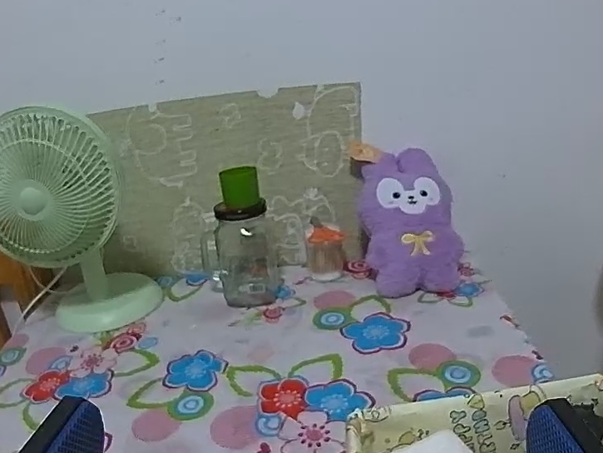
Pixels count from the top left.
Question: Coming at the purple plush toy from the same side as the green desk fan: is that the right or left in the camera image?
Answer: left

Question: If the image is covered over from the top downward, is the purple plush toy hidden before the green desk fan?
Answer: no

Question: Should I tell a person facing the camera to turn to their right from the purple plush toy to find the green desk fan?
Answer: yes

